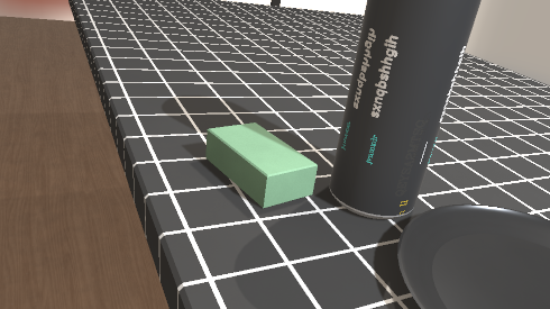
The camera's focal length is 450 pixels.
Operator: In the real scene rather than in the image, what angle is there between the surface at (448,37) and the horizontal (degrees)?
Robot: 90
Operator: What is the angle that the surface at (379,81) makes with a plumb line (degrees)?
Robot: 0
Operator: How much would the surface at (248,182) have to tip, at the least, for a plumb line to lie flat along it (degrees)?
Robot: 0
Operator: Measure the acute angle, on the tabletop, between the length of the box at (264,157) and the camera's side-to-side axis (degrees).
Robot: 55
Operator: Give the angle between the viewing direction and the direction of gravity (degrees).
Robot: 65
